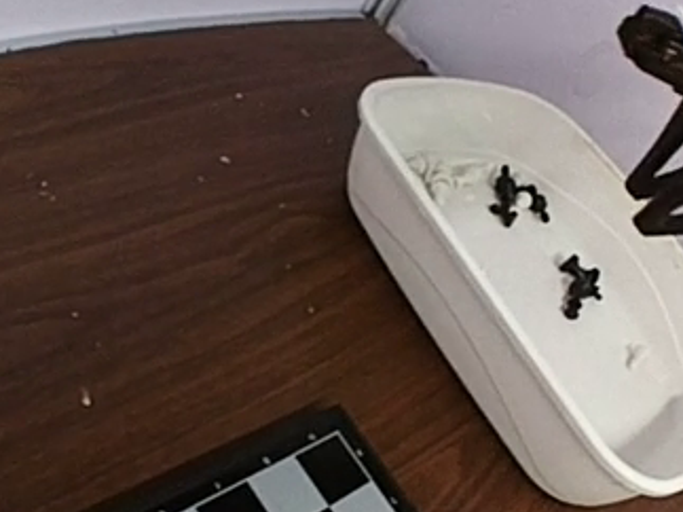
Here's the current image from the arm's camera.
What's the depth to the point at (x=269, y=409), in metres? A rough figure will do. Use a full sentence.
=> The z-distance from the camera to the point at (x=269, y=409) is 0.38 m.
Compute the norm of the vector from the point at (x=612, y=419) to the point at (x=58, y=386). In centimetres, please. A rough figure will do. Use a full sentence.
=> The direct distance between the point at (x=612, y=419) and the point at (x=58, y=386) works out to 40 cm.
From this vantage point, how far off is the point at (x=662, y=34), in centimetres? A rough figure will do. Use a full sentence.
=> The distance between the lens and the point at (x=662, y=34) is 31 cm.
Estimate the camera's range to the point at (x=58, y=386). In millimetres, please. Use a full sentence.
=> The point at (x=58, y=386) appears at a camera distance of 335 mm.
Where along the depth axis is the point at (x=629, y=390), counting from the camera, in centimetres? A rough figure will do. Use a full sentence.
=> In this image, the depth of the point at (x=629, y=390) is roughly 54 cm.
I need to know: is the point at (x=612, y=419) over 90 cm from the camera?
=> No
